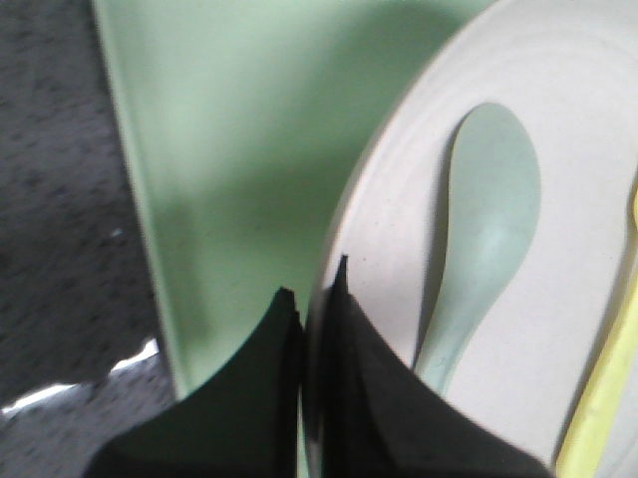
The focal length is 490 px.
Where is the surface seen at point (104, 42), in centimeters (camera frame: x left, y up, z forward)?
(7.2, 5.8, 16.5)

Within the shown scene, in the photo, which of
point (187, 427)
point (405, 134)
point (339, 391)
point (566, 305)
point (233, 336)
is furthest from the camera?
point (566, 305)

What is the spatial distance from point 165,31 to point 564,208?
0.167 meters

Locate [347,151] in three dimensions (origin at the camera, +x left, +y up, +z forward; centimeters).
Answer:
(-1.2, 2.8, 21.2)

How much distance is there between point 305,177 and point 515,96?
0.084 m

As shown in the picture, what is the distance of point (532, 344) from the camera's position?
0.203m

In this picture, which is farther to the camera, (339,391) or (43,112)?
(43,112)

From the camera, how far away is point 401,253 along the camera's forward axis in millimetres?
161

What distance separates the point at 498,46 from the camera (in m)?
0.155

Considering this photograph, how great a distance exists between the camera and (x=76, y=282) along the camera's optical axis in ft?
0.531

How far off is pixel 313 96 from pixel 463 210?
78 millimetres

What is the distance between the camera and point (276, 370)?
81mm

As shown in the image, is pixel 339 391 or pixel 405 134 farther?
pixel 405 134

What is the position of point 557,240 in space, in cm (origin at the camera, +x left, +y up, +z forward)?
(-9.6, -1.0, 19.9)

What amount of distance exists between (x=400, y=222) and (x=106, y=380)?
11.1 cm

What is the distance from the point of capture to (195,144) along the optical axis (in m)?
0.180

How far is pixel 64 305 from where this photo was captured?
160 mm

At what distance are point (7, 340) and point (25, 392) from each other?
0.69 inches

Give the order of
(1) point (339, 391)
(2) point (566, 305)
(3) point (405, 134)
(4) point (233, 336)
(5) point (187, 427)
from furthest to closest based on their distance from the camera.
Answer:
(2) point (566, 305), (4) point (233, 336), (3) point (405, 134), (1) point (339, 391), (5) point (187, 427)

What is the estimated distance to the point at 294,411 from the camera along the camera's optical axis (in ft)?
0.318

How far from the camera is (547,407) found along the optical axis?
0.213 metres

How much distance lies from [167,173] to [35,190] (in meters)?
0.041

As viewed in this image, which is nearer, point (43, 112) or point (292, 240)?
point (43, 112)
